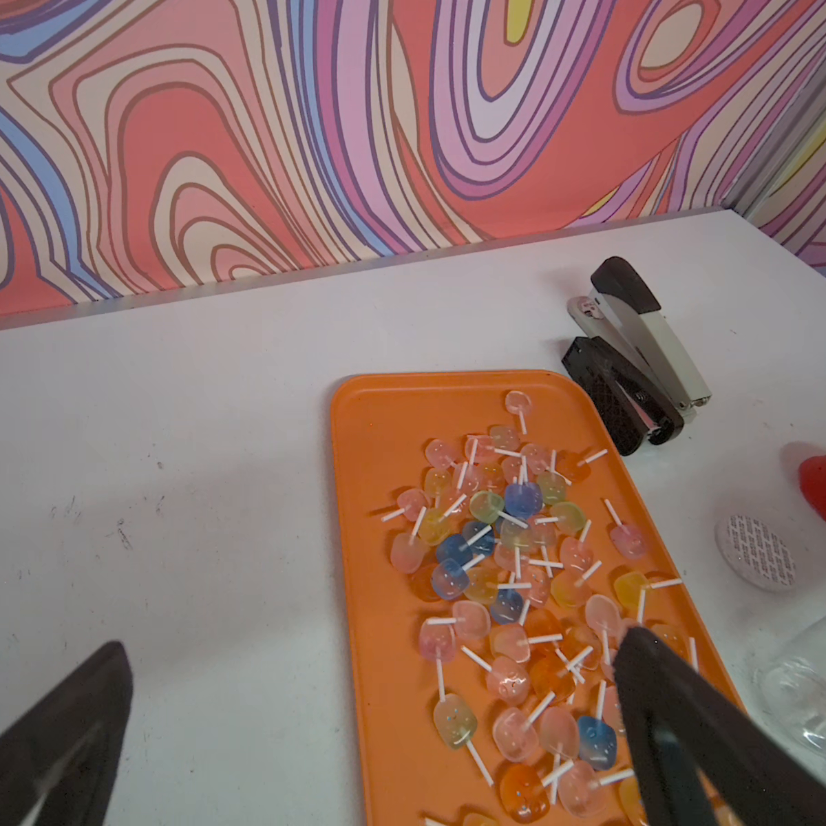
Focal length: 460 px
**Question:** Working up from the photo's lower edge, would the stapler @ <632, 365> be met sooner than the pink lollipop @ <628, 540>?
**Answer:** no

**Question:** As a diptych made by cutting this image in two, which panel omits the stapler @ <632, 365>, left or right?
**Answer:** left

